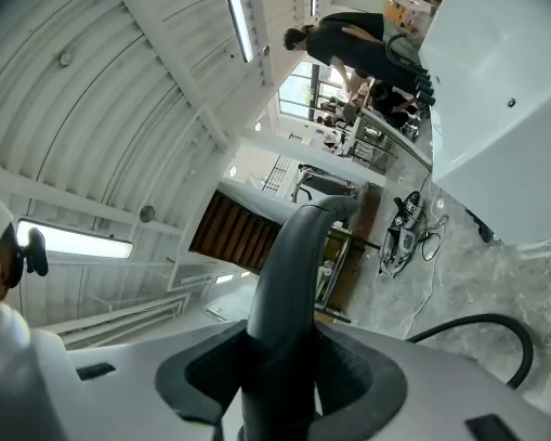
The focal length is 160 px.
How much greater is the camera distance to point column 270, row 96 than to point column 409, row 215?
Point column 270, row 96 is 1.92 m farther back.

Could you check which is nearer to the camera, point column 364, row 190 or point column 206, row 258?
Point column 364, row 190, by the look of it.

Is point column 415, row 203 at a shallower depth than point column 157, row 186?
Yes

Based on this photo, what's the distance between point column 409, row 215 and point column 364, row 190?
It's about 1.38 m.

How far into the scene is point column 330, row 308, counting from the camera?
It's roughly 2.01 m from the lens.

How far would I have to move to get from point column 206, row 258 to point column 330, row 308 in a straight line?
That's roughly 2.70 m.

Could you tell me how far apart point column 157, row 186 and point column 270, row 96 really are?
Close to 2.79 m.

